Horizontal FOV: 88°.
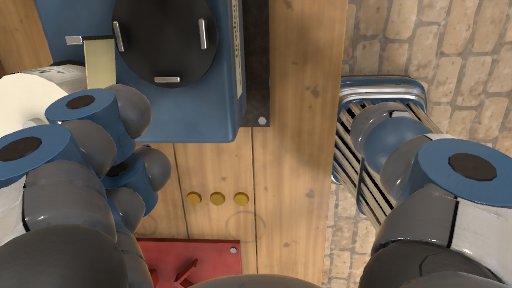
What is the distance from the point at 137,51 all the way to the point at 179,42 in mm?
47

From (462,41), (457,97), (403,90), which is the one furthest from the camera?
(457,97)

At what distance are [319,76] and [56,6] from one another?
14.15 inches

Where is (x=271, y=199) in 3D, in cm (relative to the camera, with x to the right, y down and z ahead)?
(3.2, 11.5, 55.0)

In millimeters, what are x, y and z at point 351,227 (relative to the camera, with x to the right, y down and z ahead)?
(591, 517, 1645)

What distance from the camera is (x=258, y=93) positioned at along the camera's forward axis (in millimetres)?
456

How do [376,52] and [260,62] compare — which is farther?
[376,52]

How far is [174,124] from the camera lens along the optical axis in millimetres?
325

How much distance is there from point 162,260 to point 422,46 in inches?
53.31

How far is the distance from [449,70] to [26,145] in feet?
5.142

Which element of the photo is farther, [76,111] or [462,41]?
[462,41]

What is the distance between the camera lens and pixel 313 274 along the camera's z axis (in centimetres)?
62.6

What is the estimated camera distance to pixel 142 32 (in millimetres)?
274

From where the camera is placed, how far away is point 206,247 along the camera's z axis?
59.6cm

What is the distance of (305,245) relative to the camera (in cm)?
59.3

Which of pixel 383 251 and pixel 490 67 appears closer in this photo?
pixel 383 251

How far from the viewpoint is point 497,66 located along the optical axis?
1.229m

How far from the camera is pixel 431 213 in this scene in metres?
0.061

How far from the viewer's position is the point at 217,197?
0.549m

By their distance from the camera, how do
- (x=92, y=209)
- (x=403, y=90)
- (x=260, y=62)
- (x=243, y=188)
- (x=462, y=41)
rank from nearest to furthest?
(x=92, y=209)
(x=260, y=62)
(x=243, y=188)
(x=403, y=90)
(x=462, y=41)

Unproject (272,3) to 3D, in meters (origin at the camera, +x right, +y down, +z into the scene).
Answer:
(0.025, -0.216, 0.408)

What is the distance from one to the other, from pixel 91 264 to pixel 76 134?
1.75 inches

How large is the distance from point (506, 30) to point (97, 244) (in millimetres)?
1677
